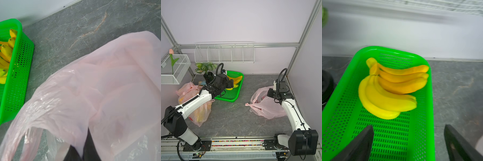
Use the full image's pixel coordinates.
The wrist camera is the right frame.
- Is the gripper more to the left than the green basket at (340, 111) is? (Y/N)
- N
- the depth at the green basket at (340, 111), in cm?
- 24.3 centimeters
